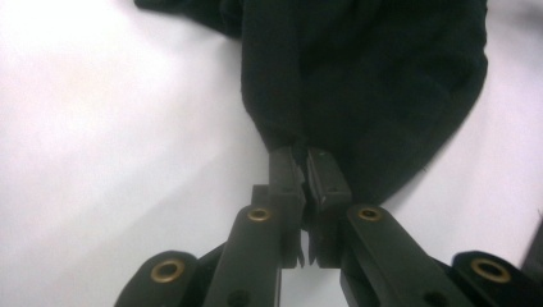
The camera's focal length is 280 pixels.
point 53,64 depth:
18 cm
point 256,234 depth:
7 cm
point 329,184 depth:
8 cm
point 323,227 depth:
8 cm
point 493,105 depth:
22 cm
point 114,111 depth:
17 cm
